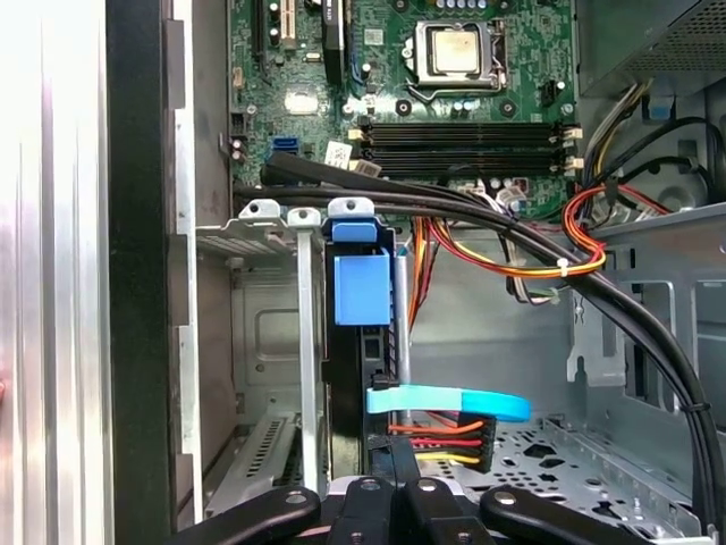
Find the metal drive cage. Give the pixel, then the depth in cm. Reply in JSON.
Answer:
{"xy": [268, 342], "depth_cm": 32.1}

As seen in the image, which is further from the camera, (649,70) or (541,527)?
(649,70)

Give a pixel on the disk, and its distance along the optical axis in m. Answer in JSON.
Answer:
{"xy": [360, 342], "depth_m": 0.174}

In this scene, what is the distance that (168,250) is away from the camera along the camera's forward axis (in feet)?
0.498

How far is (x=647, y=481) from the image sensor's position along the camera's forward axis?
0.717 feet

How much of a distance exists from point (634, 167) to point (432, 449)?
0.922ft

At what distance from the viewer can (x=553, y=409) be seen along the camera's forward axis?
33.3cm

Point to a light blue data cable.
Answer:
[448, 402]

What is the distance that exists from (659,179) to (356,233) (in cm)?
28.7

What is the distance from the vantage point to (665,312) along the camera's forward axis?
0.266 m

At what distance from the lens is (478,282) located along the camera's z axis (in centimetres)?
33.3

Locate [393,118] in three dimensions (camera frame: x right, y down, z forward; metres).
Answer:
(0.021, -0.112, 0.315)

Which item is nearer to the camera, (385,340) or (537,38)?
(385,340)

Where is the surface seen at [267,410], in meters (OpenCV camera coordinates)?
(-0.068, 0.094, 0.318)

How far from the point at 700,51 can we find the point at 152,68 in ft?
1.020

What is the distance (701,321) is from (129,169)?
317mm

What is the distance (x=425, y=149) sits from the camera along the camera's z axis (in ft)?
1.023

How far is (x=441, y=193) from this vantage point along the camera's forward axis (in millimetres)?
252

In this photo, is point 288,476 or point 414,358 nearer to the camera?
point 288,476

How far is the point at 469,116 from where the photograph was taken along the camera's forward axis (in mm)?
318
